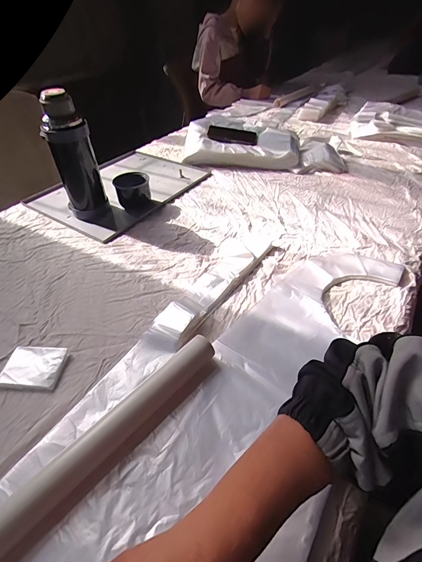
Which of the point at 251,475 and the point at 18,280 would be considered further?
the point at 18,280

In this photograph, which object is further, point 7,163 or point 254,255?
point 7,163

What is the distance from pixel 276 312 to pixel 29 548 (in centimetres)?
42.0

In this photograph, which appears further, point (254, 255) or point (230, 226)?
point (230, 226)

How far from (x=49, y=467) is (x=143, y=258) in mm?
401

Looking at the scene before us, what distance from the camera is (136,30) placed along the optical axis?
5.392ft

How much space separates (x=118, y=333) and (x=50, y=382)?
0.385 feet

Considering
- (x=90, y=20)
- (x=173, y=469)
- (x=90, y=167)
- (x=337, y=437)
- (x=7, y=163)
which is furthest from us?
(x=90, y=20)

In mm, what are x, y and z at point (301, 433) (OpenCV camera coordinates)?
(79, 134, 267)

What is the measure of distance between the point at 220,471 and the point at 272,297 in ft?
0.94

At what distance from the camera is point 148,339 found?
18.50 inches

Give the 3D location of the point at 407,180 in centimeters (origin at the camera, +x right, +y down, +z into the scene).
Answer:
(55.3, -28.2, 86.0)

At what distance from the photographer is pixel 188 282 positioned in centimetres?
58.8

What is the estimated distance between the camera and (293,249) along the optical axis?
2.146 ft

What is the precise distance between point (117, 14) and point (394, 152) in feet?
5.24

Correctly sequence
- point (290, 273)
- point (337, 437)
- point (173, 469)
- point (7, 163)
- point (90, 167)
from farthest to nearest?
1. point (7, 163)
2. point (90, 167)
3. point (290, 273)
4. point (173, 469)
5. point (337, 437)

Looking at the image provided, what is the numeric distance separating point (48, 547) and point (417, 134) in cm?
141.4

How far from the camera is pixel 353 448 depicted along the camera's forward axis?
258 millimetres

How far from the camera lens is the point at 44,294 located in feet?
1.89

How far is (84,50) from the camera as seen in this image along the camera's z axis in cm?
186.2

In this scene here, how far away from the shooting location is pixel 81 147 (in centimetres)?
68.7

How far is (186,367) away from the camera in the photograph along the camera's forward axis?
42.9 cm

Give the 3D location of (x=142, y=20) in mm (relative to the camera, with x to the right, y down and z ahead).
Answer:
(-353, -1350, 1584)
